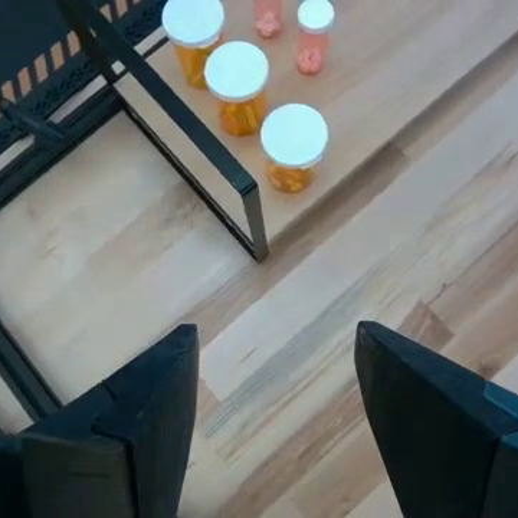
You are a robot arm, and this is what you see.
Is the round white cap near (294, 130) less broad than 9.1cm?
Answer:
Yes
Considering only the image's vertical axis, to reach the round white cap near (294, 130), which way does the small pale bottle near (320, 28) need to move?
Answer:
Down
